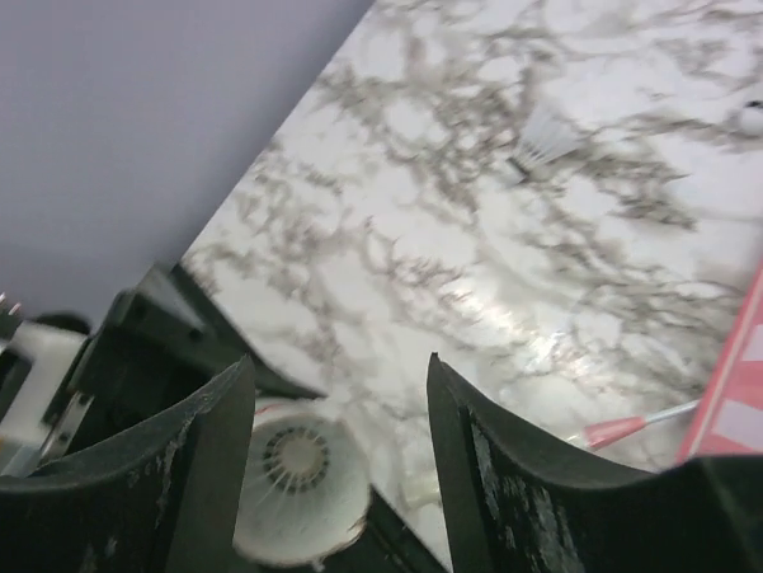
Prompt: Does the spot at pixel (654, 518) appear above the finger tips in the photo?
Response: No.

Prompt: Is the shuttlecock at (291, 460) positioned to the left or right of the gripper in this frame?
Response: Left, no doubt.

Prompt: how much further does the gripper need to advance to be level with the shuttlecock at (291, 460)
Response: Roughly 0.01 meters.

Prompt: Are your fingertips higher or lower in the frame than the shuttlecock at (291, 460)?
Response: The fingertips are higher in the frame.

